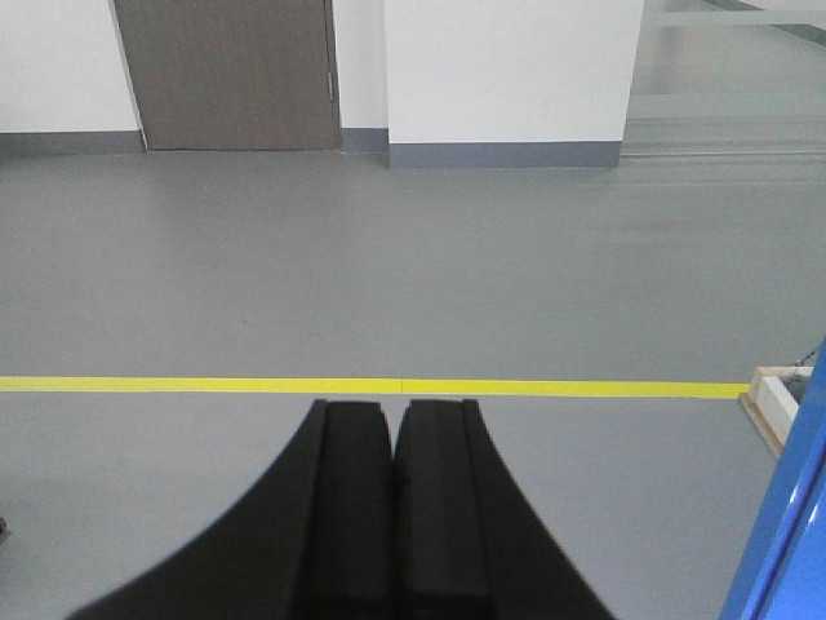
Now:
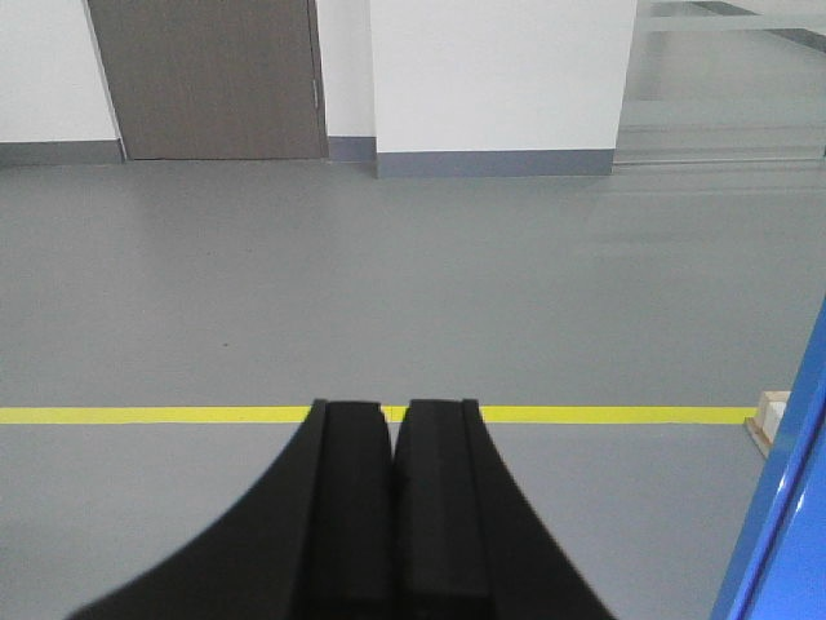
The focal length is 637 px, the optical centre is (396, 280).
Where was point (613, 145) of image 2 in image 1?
[621, 137]
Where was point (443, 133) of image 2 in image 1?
[454, 125]
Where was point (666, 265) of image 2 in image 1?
[670, 252]
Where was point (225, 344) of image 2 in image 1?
[241, 321]
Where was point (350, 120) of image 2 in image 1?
[364, 113]
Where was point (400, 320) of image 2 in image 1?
[410, 301]
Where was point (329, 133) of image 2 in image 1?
[343, 125]
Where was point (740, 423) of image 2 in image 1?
[734, 397]
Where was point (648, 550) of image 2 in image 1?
[642, 512]
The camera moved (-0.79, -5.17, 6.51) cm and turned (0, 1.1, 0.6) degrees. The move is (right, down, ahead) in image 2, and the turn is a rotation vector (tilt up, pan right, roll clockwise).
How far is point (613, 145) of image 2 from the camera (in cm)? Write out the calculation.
In image 1: (621, 137)
Lens distortion: small
Corrected for the turn = (621, 137) rotated by (0, -1.1, -0.6) degrees = (606, 136)
Disparity in y = 136 - 145 = -9 px, too small to triangulate
Estimated depth ~ 253.8 cm
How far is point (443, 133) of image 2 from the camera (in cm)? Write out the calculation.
In image 1: (454, 125)
Lens distortion: small
Corrected for the turn = (454, 125) rotated by (0, -1.1, -0.6) degrees = (440, 125)
Disparity in y = 125 - 133 = -8 px, too small to triangulate
Estimated depth ~ 254.1 cm
